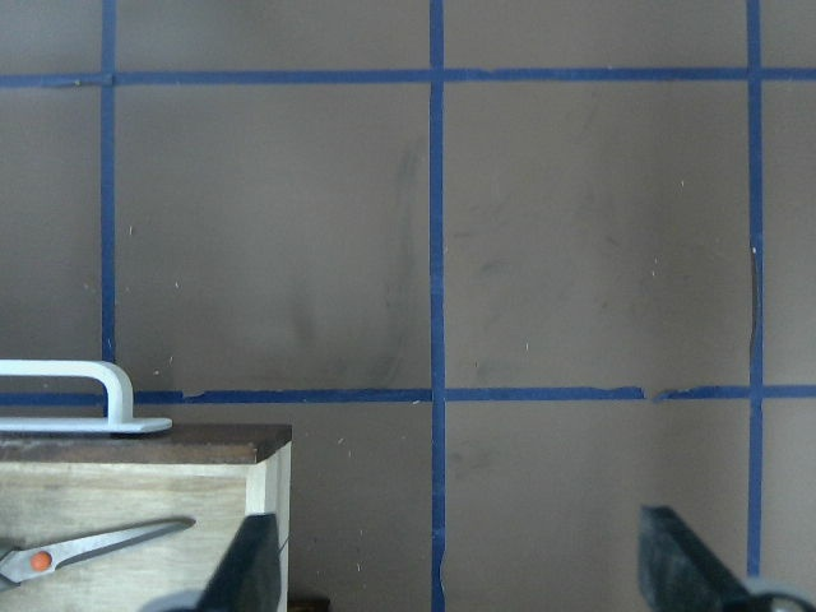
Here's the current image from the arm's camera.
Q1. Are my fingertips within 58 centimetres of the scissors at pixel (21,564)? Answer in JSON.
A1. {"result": true}

